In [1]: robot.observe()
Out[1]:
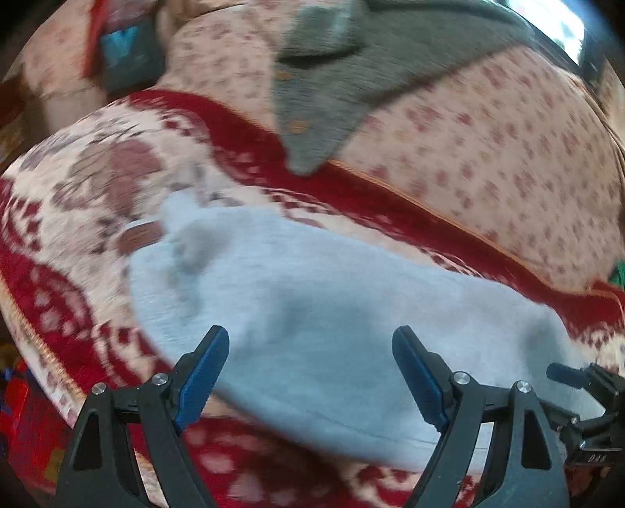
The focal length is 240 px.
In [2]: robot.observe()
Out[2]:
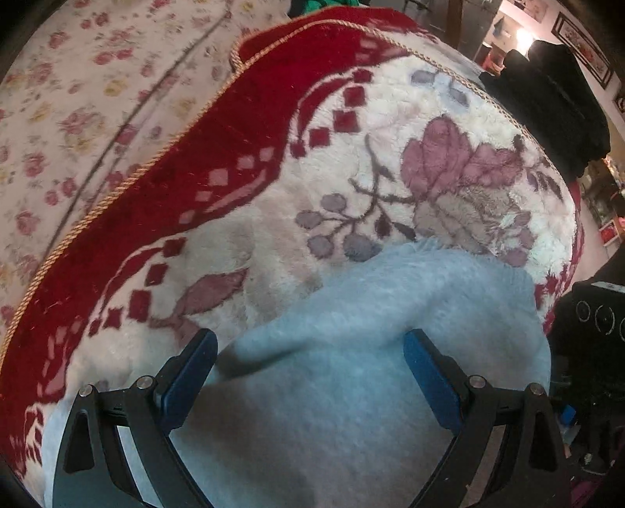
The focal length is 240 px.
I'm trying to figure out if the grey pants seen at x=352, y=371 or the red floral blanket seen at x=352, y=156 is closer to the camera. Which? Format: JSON {"answer": "grey pants"}
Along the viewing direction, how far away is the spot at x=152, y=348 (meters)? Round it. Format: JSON {"answer_m": 0.14}
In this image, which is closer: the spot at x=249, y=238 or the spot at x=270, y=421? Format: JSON {"answer": "spot at x=270, y=421"}
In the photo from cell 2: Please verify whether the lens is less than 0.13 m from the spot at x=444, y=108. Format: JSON {"answer": false}
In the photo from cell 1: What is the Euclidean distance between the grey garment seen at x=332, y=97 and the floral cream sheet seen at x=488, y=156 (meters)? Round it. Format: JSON {"answer_m": 0.31}
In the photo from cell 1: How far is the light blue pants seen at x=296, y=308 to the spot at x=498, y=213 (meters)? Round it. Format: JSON {"answer_m": 0.43}
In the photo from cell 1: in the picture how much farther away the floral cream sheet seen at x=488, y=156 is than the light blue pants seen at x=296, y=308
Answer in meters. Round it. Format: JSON {"answer_m": 0.15}
